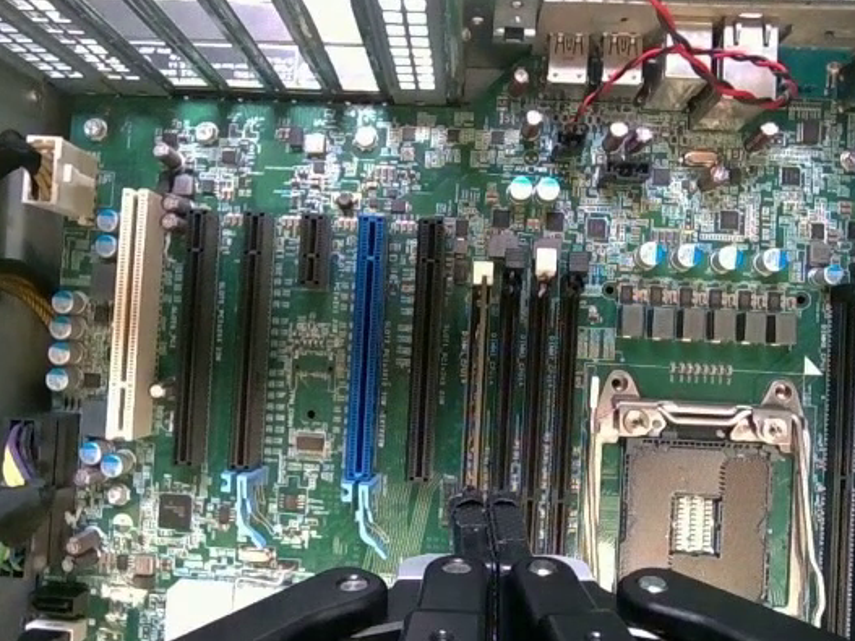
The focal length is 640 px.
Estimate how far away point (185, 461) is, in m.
0.217
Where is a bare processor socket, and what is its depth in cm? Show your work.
Position in the image: (704, 500)
Endpoints: (622, 484), (808, 497)
Apparent span = sqrt((808 - 622)**2 + (497 - 484)**2) = 186 px
Physical span ~ 6.2 cm
Distance = focal length * physical span / apparent span = 640 * 6.2 / 186 = 21.3 cm
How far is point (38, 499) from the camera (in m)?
0.173
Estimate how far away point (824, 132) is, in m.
0.221
